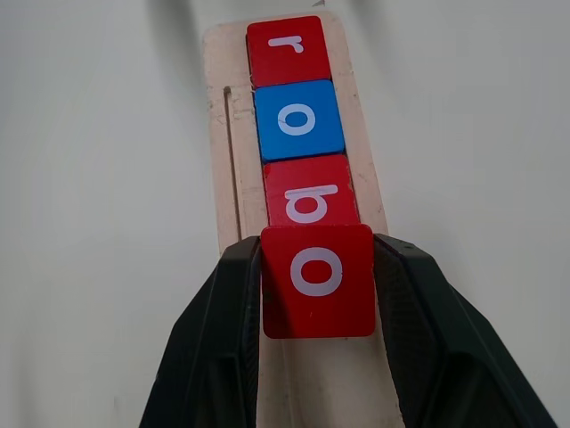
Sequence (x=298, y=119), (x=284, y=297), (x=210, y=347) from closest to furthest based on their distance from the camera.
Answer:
(x=210, y=347), (x=284, y=297), (x=298, y=119)

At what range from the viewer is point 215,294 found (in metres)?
0.07

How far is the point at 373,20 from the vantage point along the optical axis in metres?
0.18

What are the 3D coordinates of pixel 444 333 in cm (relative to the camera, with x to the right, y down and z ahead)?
(2.9, 2.1, 6.1)

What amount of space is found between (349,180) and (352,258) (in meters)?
0.04

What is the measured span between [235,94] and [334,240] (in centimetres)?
8.3

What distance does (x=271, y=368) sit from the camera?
0.11 metres

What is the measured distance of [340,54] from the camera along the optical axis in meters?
0.15

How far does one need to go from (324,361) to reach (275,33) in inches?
5.08

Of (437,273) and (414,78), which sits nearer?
(437,273)

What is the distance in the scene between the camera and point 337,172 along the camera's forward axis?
129mm

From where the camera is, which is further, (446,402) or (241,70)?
(241,70)

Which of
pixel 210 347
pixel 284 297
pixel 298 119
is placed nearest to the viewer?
pixel 210 347

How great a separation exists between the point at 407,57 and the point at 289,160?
0.09m

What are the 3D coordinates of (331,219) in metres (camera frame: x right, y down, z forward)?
(0.018, 0.002, 0.123)

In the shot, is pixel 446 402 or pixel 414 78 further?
pixel 414 78

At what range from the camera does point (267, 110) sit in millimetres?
138

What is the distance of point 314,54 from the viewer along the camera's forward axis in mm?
144

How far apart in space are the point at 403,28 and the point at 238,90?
9.4 cm

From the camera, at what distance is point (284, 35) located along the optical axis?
14.7cm

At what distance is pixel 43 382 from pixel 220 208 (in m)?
0.10

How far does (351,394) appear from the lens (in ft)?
0.36

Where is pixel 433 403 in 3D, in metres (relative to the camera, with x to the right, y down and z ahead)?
(0.029, 0.035, 0.065)
